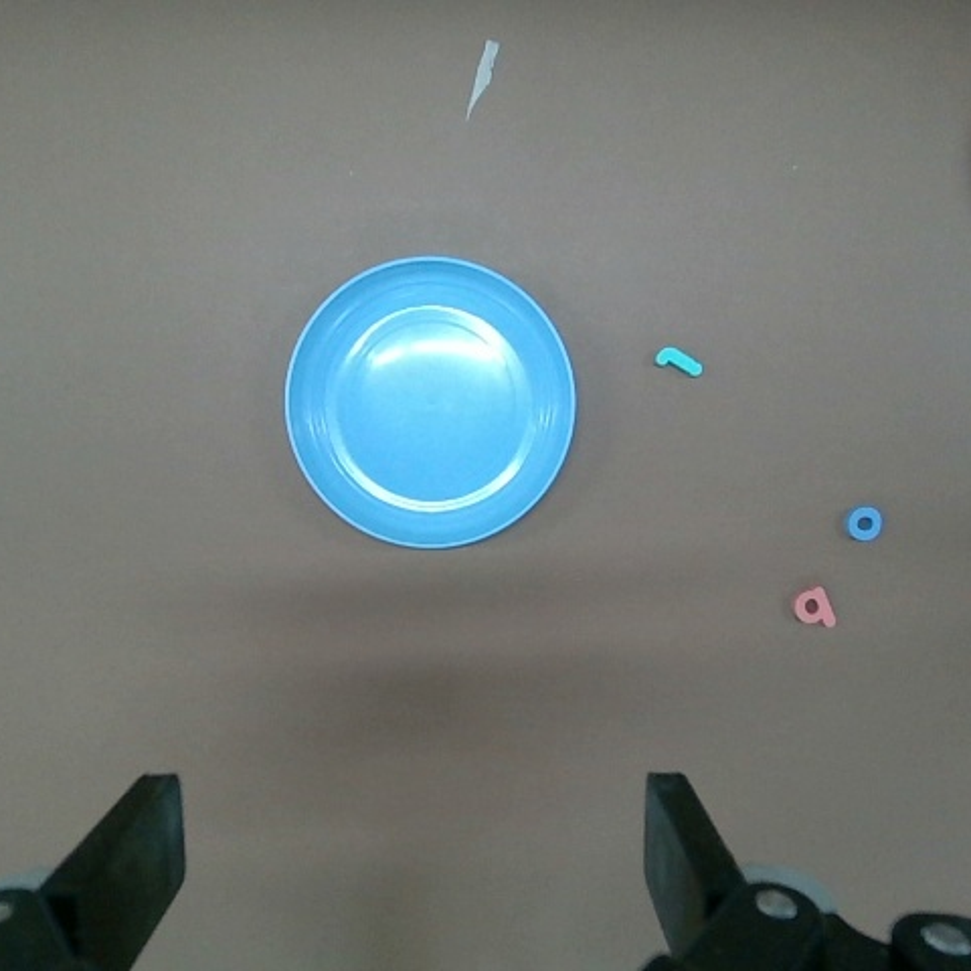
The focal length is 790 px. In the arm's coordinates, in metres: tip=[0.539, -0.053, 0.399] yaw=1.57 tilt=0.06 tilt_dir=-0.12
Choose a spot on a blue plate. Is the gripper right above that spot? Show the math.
Blue plate: at (431, 401)
Spot straight below the gripper: (455, 502)
Error right in the picture ≈ -0.015 m
Error up in the picture ≈ 0.071 m
Picture right, in the arm's axes = (cos(yaw), sin(yaw)) = (cos(1.57), sin(1.57)) = (0.001, 1.000)
Picture up, in the arm's axes = (-sin(yaw), cos(yaw)) = (-1.000, 0.001)
Move = error right × picture right + error up × picture up = -0.015 × (0.001, 1.000) + 0.071 × (-1.000, 0.001) = (-0.071, -0.015) m
New position = tip + move = (0.539, -0.053) + (-0.071, -0.015) = (0.468, -0.068) m
Distance to move = √((-0.071)² + (-0.015)²) = 0.073 m
Lined up (within 0.02 m)? 0.073 ≥ 0.02, so no
